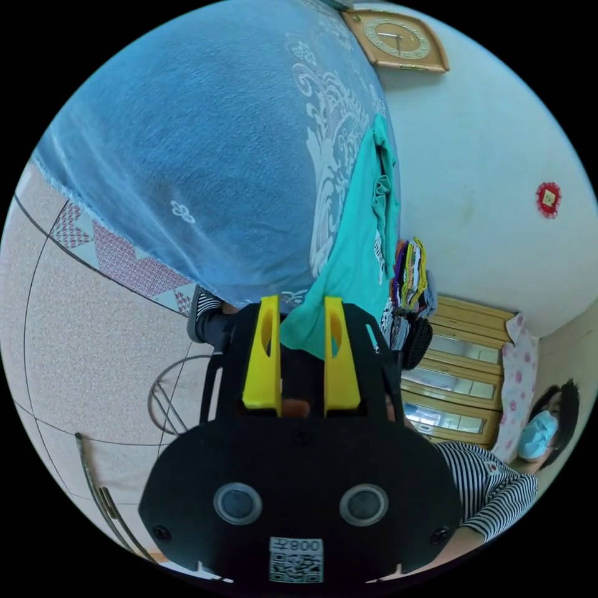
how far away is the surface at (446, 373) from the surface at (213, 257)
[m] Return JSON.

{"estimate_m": 3.171}

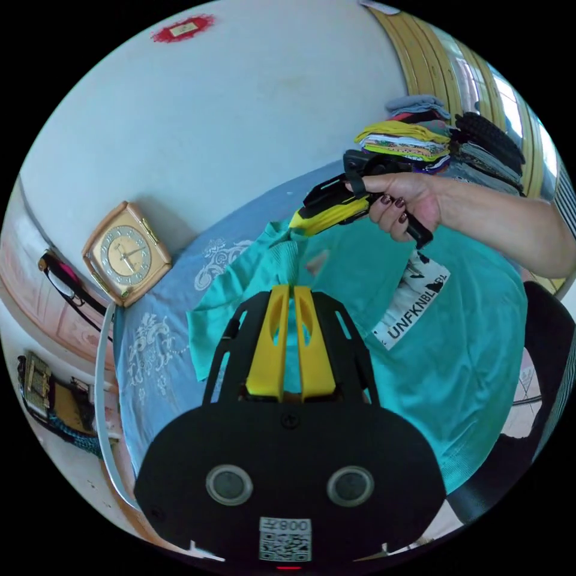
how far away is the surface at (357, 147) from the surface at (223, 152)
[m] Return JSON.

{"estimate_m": 1.180}

